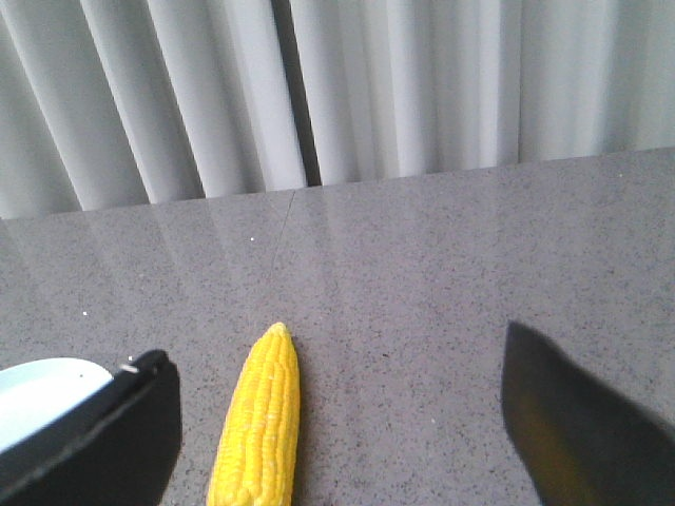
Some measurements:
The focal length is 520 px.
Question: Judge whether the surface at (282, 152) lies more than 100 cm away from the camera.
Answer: nope

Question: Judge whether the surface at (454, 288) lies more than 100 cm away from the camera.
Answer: nope

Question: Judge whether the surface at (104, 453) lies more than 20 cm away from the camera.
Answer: nope

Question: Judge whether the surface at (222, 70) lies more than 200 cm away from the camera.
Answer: nope

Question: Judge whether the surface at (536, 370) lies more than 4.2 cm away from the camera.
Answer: yep

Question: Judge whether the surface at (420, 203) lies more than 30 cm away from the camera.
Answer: yep

